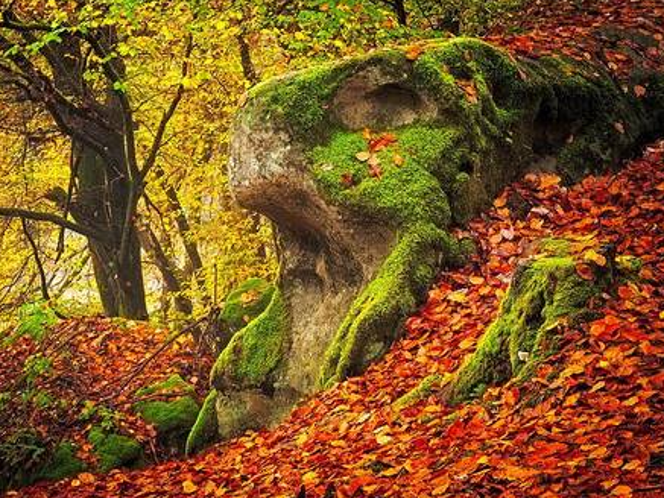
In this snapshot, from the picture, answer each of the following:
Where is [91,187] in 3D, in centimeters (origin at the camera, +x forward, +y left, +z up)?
(1634, 487, 125)

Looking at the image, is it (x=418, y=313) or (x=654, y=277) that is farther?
(x=418, y=313)

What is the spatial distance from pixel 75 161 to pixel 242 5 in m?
6.00

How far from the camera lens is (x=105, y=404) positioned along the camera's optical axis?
1064 centimetres

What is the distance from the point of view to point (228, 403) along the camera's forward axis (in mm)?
9711

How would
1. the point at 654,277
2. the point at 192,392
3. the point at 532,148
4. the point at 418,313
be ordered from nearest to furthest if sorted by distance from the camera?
the point at 654,277 → the point at 418,313 → the point at 532,148 → the point at 192,392

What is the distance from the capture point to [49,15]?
14824 mm

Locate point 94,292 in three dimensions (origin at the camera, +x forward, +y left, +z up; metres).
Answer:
(29.90, 8.79, -1.61)

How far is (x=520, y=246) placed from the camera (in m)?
8.01

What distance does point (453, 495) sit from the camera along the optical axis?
190 inches

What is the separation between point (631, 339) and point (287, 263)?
4.80m

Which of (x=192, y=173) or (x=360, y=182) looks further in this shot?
(x=192, y=173)

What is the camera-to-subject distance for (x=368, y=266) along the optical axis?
8595mm

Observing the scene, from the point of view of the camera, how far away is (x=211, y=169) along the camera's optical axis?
17.4 m

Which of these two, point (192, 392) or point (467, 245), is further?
point (192, 392)

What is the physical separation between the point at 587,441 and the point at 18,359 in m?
9.63

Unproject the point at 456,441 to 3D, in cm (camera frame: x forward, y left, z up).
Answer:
(562, -87, -134)

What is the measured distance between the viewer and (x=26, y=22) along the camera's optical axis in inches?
549

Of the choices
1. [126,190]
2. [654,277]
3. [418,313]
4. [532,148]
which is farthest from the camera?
[126,190]

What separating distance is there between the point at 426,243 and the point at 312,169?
1.40m

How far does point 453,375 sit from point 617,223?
244cm

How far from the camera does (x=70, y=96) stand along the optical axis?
54.3 feet

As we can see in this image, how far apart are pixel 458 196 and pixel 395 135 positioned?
0.94 m
